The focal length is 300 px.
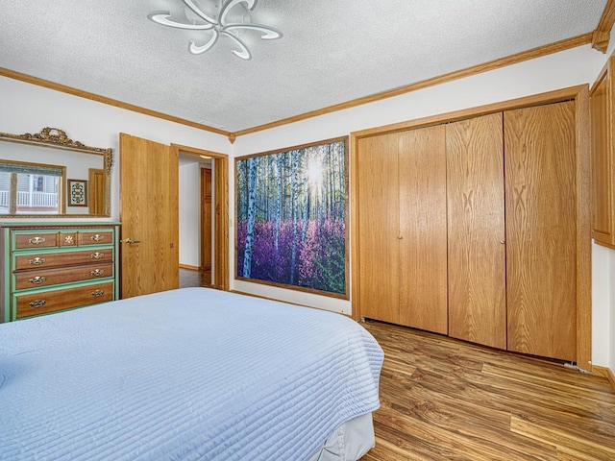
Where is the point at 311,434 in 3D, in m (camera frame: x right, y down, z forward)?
(0.01, 0.71, 1.04)

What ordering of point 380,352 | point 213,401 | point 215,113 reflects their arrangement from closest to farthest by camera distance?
point 213,401 < point 380,352 < point 215,113

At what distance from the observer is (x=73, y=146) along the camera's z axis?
125 inches

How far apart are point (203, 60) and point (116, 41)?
0.64 metres

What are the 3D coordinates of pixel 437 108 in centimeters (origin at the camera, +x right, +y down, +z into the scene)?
(129, -122, 298)

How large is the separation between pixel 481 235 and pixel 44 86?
14.7 ft

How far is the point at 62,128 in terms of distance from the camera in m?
3.14

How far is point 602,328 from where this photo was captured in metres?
2.23

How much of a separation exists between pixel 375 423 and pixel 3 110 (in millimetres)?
4045

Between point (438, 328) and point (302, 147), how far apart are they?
2695 mm

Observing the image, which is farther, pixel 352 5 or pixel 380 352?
pixel 352 5

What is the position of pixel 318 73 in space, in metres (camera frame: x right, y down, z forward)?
(0.11, -1.49, 2.86)

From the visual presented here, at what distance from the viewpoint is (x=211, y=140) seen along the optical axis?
461 cm

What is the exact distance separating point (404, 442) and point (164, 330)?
134 centimetres

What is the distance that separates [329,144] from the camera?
12.3 feet

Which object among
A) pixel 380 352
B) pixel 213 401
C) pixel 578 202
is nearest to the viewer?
pixel 213 401

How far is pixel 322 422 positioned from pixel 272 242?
331 cm

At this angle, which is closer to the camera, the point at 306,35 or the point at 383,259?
the point at 306,35

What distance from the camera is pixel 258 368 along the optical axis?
1.00m

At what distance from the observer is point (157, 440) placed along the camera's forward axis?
2.25ft

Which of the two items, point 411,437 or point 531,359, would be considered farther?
point 531,359

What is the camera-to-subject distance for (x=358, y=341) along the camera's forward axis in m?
1.42

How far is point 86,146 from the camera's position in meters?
3.29
